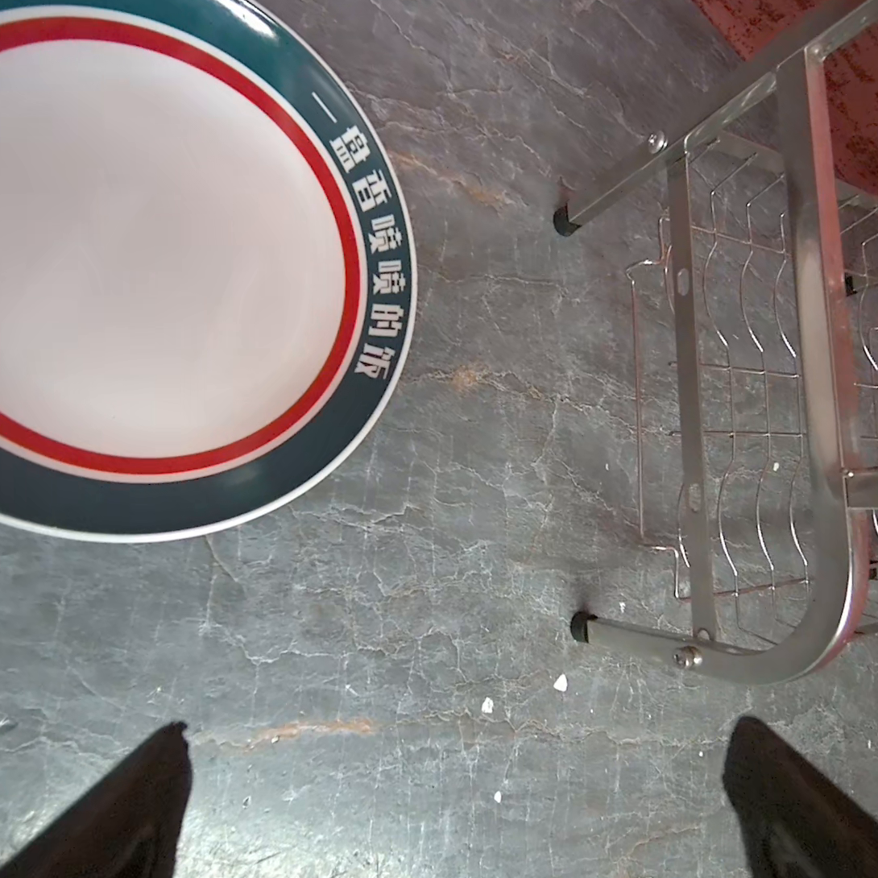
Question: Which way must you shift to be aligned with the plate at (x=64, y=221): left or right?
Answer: Left, judging by the image.

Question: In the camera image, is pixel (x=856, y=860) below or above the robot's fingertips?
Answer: Pixel (x=856, y=860) appears below the robot's fingertips in the camera image.

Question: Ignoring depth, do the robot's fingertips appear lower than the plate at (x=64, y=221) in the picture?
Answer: Yes.

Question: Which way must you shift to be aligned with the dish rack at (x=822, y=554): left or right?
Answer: Right, judging by the image.

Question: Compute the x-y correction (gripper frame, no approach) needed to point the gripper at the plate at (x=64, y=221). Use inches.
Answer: Shift 5.4 inches left and 2.6 inches up.

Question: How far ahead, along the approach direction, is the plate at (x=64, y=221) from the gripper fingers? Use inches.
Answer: Something like 5.5 inches.

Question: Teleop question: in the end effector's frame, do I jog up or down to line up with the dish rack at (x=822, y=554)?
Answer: Move down.

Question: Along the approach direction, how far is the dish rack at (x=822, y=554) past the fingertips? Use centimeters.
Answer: I'd say 9.1 centimeters.

